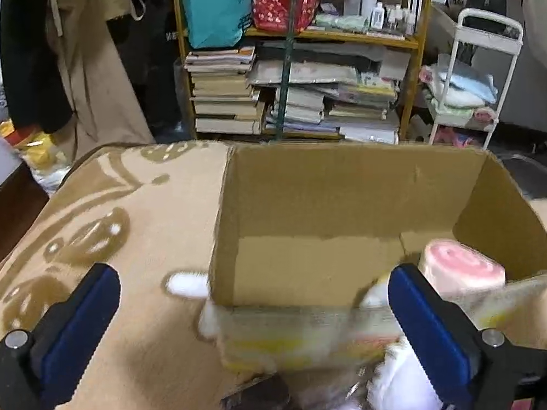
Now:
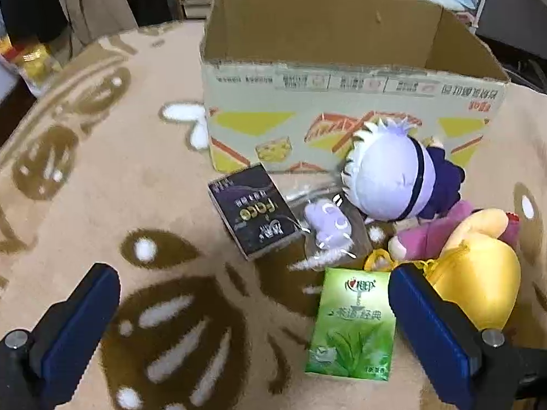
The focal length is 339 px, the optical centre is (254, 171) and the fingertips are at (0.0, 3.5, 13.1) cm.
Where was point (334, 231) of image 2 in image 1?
out of view
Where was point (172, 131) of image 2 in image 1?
[178, 311]
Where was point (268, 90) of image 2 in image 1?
[290, 325]
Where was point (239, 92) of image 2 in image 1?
[258, 329]
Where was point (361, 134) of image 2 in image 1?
[393, 348]
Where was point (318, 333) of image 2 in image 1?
out of view
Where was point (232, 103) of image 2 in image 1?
[249, 336]
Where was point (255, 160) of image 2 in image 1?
[271, 368]
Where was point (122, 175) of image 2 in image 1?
[124, 361]
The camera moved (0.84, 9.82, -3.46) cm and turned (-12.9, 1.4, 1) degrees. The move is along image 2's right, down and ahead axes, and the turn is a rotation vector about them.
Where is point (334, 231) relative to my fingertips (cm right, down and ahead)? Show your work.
Match in image 1: out of view, so can't triangulate
Estimated depth ≈ 25.1 cm
Right of the camera ≈ 6.1 cm
Down from the camera ≈ 4.6 cm
From the fingertips = (right, down, depth) − fingertips = (6.1, 4.6, 25.1) − (0.0, 3.5, 13.1) = (6.1, 1.1, 12.0) cm
Would the fingertips close on that exact spot? no
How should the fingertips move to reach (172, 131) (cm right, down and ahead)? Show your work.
Match in image 1: (178, 311)
Lens distortion: too large to triangulate
Estimated depth ≈ 32.2 cm
Right of the camera = (x − centre x) × depth / focal length = (172 − 254) × 32.2 / 339 = -7.8 cm
Down from the camera = (y − centre y) × depth / focal length = (131 − 171) × 32.2 / 339 = -3.8 cm
From the fingertips = (right, down, depth) − fingertips = (-7.8, -3.8, 32.2) − (0.0, 3.5, 13.1) = (-7.8, -7.3, 19.1) cm
Would the fingertips close on that exact spot? no
